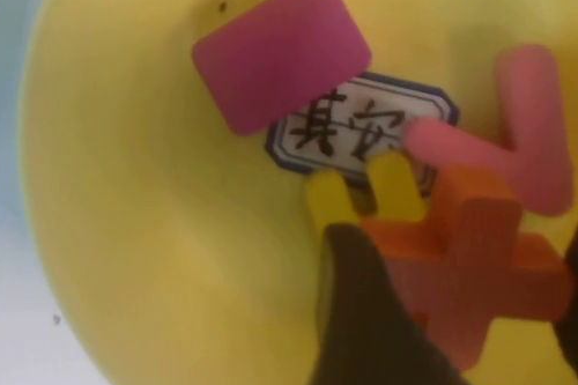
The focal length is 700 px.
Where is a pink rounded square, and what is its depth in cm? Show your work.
Location: (281, 51)
Opposite edges: (211, 95), (349, 14)
Size in the image = sqrt((349 - 211)^2 + (95 - 14)^2) = 160 px
Physical size: about 3.3 cm
Depth = focal length * physical size / size in the image = 700 * 3.3 / 160 = 14.4 cm
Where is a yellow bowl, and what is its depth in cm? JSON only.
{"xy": [130, 207], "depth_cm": 14.8}
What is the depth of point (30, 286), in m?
0.173
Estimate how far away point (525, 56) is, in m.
0.139
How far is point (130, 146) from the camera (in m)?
0.150
